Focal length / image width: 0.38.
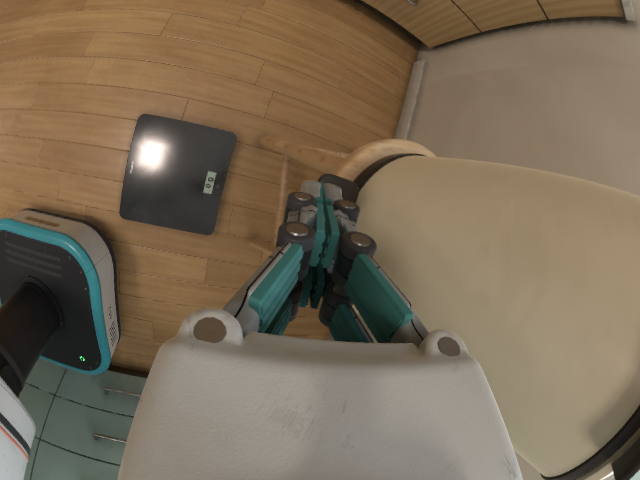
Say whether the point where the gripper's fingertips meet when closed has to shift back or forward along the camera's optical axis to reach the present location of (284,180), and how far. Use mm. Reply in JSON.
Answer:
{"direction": "forward", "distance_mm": 377}

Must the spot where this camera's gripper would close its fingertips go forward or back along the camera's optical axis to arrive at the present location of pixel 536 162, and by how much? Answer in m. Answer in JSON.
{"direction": "forward", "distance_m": 0.218}

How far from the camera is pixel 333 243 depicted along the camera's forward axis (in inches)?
4.02

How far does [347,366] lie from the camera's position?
0.153 ft

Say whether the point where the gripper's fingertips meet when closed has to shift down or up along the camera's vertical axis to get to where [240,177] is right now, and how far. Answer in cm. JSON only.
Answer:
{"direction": "up", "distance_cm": 17.3}

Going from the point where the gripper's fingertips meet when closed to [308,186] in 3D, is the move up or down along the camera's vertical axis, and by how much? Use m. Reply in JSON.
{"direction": "up", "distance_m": 0.024}

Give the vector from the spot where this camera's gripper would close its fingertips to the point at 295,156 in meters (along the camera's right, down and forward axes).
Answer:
(-0.045, -0.156, 0.307)

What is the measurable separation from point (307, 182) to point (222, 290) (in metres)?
0.702

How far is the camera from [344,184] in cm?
25.2

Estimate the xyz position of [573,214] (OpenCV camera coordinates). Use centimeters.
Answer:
(15.3, -1.5, 8.9)

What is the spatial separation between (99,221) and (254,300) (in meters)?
0.789

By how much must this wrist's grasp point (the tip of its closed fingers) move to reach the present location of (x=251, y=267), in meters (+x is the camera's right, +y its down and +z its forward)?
(-0.217, 0.096, 0.609)

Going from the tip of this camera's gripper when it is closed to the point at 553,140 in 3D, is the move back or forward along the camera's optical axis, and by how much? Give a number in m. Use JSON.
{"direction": "forward", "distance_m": 0.174}

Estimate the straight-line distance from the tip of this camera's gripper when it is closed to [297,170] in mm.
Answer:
613

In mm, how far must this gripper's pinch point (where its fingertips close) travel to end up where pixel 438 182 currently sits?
126

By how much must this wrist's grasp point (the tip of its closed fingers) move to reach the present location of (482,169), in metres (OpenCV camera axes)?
(0.146, -0.054, 0.026)

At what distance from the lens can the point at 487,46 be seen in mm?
453

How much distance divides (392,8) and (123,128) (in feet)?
2.954

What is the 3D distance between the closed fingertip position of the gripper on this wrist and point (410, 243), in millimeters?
88

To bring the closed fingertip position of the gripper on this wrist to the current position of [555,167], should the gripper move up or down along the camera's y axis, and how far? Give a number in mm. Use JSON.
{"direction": "up", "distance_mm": 145}
